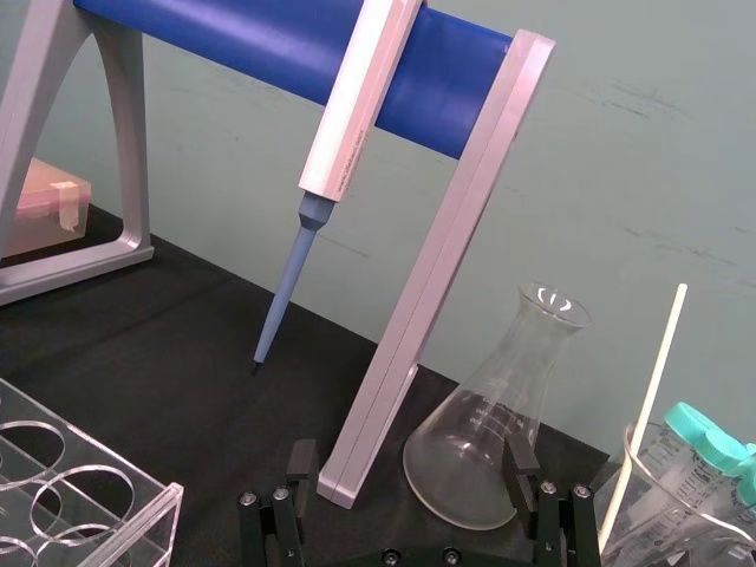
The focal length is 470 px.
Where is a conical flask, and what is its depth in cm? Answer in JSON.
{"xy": [502, 414], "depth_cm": 26.3}
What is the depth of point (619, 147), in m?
0.555
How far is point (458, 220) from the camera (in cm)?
24.0
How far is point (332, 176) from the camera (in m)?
0.231
